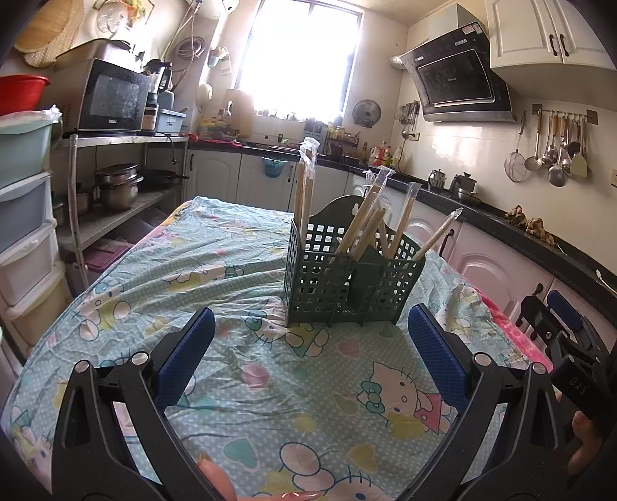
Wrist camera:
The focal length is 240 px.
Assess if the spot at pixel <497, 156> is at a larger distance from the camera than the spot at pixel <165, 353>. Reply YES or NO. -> YES
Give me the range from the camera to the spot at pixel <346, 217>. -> 32.5 centimetres
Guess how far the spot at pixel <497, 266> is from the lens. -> 51.1 centimetres
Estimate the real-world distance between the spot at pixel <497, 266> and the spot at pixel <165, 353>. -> 73.2 centimetres
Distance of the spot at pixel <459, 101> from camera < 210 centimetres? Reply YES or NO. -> YES
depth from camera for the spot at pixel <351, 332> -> 29.6 centimetres
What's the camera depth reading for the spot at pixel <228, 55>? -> 159.5 centimetres
